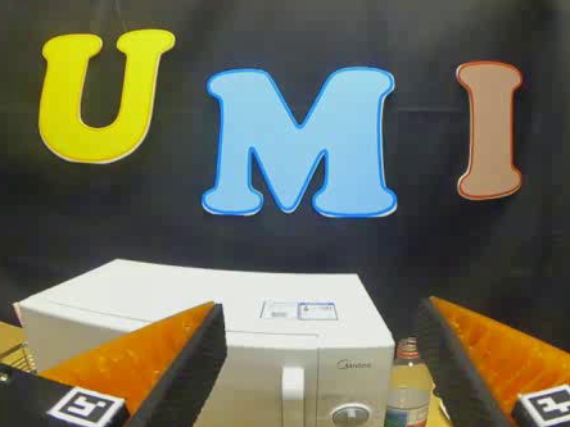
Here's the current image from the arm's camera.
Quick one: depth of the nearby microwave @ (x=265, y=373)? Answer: 38.5 centimetres
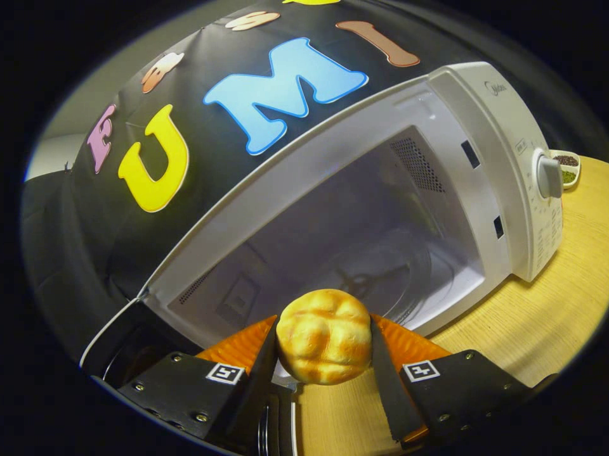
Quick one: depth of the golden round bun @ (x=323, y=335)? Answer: 9.7 centimetres
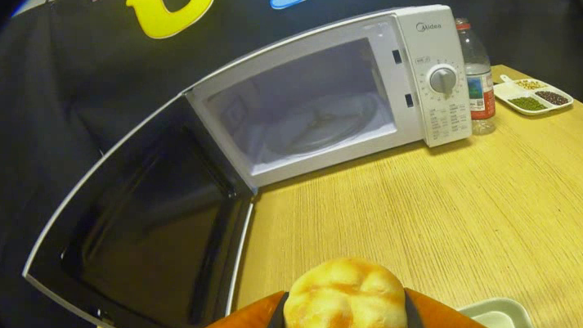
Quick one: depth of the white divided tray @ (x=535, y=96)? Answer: 36.4 centimetres
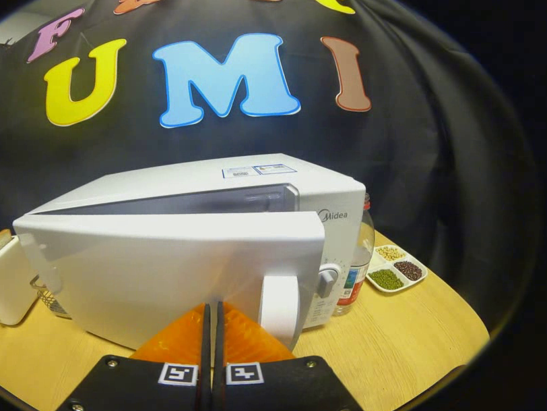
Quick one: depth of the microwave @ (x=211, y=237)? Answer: 12.1 centimetres
